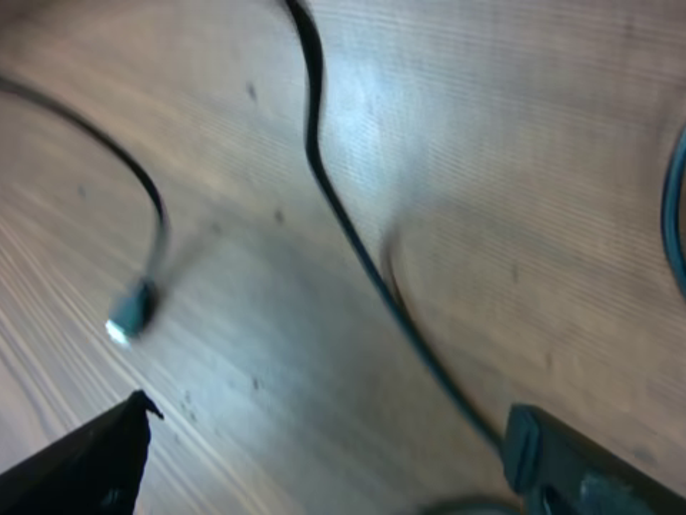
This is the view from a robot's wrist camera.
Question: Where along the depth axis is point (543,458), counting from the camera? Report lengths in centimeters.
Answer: Approx. 8.1 centimetres

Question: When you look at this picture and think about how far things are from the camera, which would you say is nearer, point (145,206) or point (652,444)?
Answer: Point (652,444)

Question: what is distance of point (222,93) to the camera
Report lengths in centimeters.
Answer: Approx. 28.8 centimetres

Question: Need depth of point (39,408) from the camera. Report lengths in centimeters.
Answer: Approx. 37.2 centimetres

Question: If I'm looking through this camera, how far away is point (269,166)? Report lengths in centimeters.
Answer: Approx. 26.8 centimetres

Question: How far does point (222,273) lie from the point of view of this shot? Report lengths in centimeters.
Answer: Approx. 28.2 centimetres

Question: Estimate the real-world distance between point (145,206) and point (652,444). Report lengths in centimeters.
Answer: Approx. 31.0 centimetres

